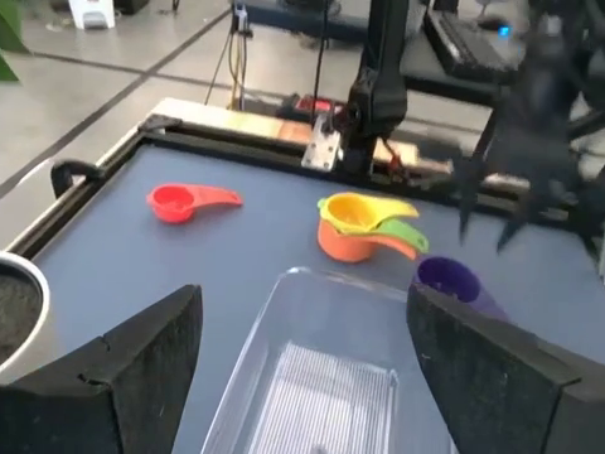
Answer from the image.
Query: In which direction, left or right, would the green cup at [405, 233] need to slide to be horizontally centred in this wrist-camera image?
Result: Left
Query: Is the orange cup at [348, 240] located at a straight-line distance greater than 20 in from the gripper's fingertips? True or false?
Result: False
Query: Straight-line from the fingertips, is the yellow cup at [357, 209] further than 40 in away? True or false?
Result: False
